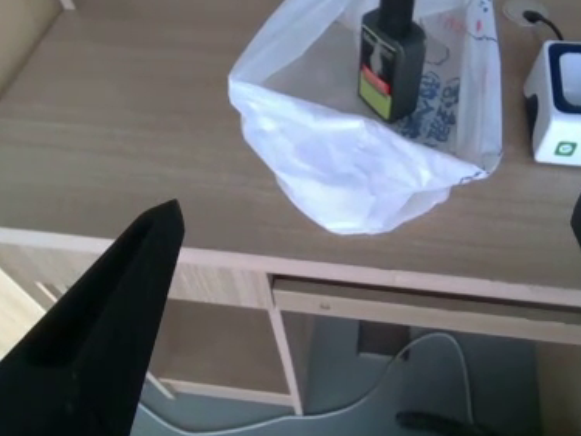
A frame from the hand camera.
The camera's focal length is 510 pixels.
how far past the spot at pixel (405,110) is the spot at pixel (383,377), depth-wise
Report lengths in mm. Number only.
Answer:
555
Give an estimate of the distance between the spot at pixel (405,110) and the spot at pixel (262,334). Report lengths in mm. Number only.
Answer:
642
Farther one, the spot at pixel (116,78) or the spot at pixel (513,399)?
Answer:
spot at pixel (513,399)
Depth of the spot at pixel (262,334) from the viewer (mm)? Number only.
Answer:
1034
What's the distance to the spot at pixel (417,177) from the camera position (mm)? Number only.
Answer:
399
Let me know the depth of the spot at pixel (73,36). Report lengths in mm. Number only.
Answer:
645
